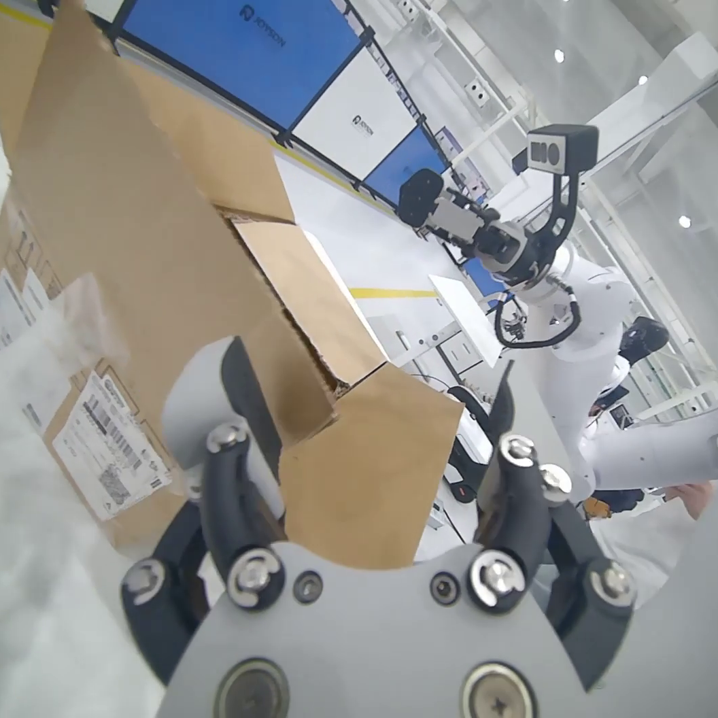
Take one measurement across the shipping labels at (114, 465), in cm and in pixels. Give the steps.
Actual span ≈ 8.0 cm
Opposite edges: (75, 402), (138, 503)
Span in the image = √((138 - 75)² + (503 - 402)²) = 119 px
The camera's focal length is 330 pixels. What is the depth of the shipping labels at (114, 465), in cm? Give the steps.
Distance from the camera = focal length × actual span / span in the image = 330 × 8.0 / 119 = 22.2 cm
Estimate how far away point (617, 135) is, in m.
4.09
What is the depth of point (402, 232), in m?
4.70
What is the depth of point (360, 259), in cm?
299.6
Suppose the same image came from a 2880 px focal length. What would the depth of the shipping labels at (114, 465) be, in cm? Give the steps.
Distance from the camera = focal length × actual span / span in the image = 2880 × 8.0 / 119 = 193.6 cm
